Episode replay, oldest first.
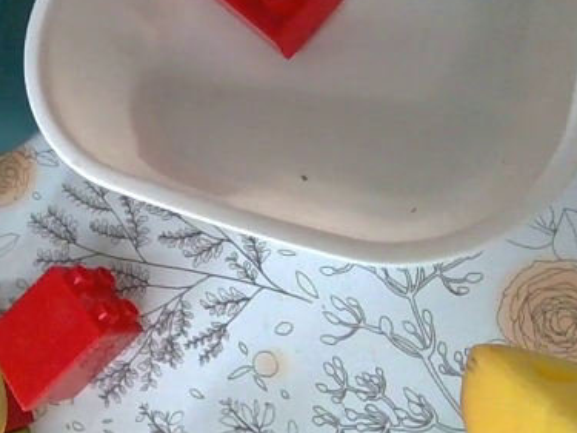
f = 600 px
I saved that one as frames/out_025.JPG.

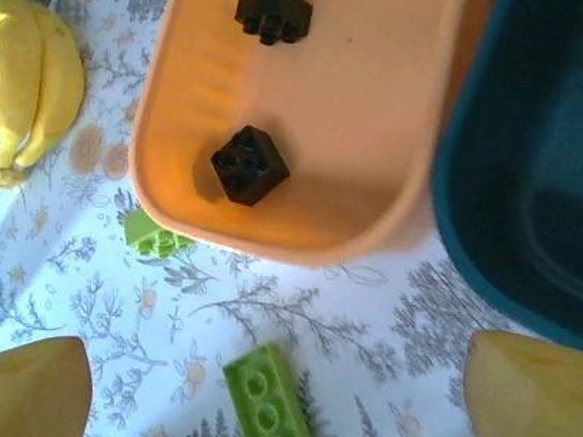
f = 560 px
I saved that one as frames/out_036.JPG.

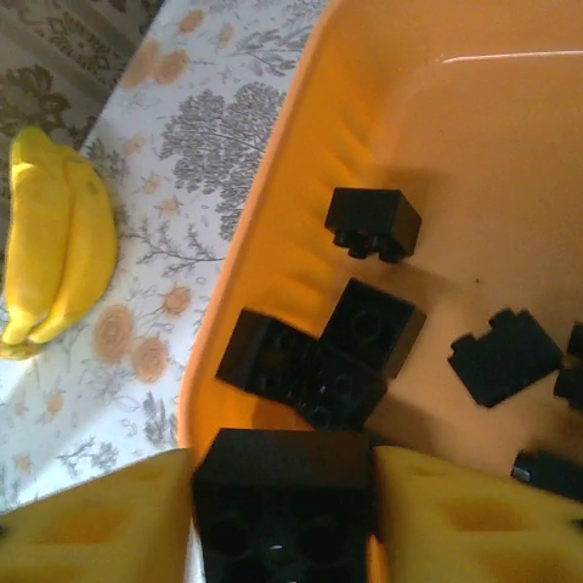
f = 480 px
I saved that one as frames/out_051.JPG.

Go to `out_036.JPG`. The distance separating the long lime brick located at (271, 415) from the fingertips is 0.200 m.
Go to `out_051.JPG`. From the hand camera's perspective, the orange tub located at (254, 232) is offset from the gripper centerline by 0.012 m up.
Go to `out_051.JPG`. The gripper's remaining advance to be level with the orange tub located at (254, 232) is 0.115 m.
